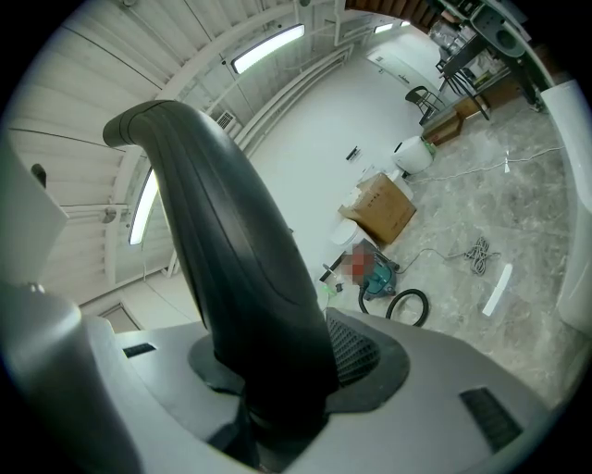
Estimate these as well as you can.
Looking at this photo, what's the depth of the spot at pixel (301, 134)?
2.10 metres
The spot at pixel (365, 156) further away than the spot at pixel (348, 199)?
yes
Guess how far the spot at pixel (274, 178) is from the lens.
2.25 metres
